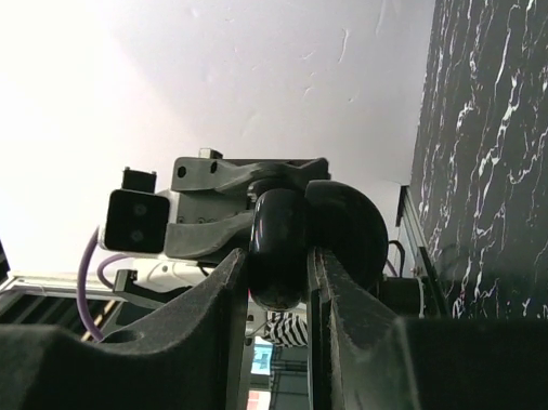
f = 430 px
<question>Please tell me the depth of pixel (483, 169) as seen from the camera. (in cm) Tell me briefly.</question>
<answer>In camera coordinates, pixel (483, 169) has a depth of 41 centimeters.</answer>
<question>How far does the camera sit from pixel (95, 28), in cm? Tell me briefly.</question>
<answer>The range from the camera to pixel (95, 28) is 78 centimeters.</answer>
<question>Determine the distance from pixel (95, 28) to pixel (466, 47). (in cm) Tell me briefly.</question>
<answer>As the crow flies, pixel (95, 28) to pixel (466, 47) is 64 centimeters.</answer>
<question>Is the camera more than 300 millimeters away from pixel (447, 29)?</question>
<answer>Yes</answer>
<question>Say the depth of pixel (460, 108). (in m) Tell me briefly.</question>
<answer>From the viewpoint of this photo, pixel (460, 108) is 0.50 meters away.</answer>
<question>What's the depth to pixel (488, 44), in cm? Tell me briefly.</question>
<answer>Looking through the camera, pixel (488, 44) is about 41 centimeters away.</answer>
